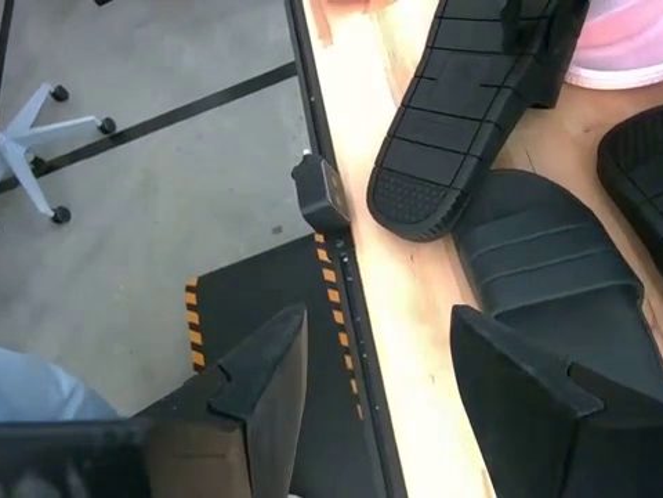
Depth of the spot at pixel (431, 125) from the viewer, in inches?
13 inches.

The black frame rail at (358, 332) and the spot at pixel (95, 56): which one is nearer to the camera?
The black frame rail at (358, 332).

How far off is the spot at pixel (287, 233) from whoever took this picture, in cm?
135 centimeters.

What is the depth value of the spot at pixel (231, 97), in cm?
164 centimeters.

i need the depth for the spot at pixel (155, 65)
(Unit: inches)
73 inches.

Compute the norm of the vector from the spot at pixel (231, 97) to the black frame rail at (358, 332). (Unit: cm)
148 centimeters.

